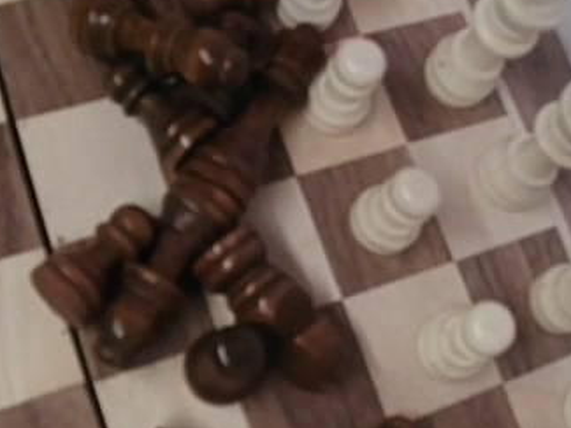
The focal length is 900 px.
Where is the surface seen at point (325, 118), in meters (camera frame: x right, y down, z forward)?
(0.009, -0.022, 0.206)

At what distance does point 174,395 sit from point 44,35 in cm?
8.9

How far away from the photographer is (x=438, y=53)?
217 mm

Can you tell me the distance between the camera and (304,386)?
186mm

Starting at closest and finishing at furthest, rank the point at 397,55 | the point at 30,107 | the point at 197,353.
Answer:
1. the point at 197,353
2. the point at 30,107
3. the point at 397,55

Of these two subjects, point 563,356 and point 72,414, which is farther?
point 563,356

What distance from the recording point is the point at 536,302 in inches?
8.20

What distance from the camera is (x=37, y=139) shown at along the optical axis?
0.647 feet

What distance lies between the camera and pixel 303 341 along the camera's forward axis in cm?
18.0

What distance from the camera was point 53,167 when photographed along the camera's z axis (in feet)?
0.643

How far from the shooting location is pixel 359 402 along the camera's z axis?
0.196 metres

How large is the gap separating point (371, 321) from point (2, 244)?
3.29 inches

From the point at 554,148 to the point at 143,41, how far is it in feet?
0.300

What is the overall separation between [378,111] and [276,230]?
0.041m

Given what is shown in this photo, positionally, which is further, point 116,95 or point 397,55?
point 397,55

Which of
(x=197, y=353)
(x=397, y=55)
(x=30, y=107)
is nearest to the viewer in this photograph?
(x=197, y=353)

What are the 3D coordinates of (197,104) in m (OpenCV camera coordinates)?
(-0.019, -0.024, 0.194)

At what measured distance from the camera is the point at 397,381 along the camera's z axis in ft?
0.654

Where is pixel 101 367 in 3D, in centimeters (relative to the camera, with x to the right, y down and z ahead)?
(-3.9, 3.3, 18.6)

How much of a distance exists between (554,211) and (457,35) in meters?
0.050

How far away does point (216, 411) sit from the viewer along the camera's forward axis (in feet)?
0.621

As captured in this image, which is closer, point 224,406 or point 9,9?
point 224,406
